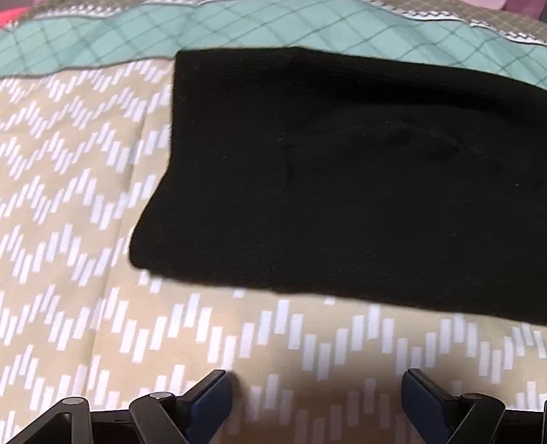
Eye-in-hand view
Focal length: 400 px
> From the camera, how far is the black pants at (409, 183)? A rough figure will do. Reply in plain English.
Measured from the camera, the black pants at (409, 183) is 7 inches away.
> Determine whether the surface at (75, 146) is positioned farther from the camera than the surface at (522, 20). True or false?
False
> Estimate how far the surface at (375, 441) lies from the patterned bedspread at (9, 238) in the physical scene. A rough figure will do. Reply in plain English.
The surface at (375, 441) lies at a distance from the patterned bedspread at (9, 238) of about 9 inches.
